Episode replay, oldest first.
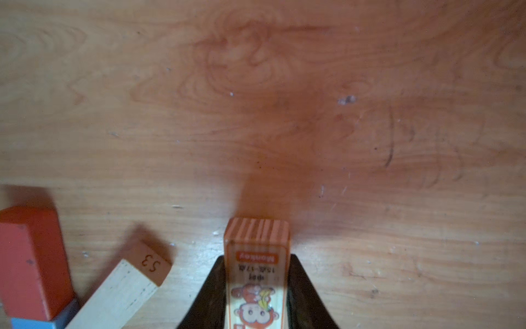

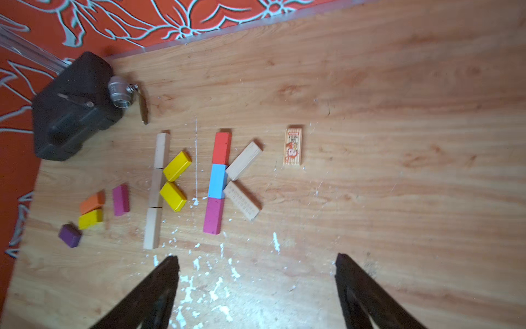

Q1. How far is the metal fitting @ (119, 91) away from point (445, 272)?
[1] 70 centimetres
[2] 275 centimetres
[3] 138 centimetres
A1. 1

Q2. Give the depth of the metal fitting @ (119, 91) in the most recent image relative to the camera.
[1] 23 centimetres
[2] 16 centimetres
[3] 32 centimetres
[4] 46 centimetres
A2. 4

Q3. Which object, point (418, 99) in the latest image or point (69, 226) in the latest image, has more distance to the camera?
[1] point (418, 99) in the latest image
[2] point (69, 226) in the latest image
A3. 2

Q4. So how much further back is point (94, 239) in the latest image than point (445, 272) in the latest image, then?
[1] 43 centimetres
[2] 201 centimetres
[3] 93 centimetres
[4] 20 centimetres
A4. 4

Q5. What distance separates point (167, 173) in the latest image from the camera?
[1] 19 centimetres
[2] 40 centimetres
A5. 2

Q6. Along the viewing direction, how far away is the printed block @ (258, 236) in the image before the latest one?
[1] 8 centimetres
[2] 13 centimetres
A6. 1

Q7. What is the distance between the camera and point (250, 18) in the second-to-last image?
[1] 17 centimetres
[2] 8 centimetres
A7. 2

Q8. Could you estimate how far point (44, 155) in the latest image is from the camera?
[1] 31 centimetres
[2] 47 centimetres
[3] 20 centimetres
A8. 2

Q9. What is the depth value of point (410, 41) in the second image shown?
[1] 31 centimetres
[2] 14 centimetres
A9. 1

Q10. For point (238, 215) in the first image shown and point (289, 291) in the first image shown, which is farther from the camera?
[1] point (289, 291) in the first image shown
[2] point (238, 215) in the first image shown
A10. 2

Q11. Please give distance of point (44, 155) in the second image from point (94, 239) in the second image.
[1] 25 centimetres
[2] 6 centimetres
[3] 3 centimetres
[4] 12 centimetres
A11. 1

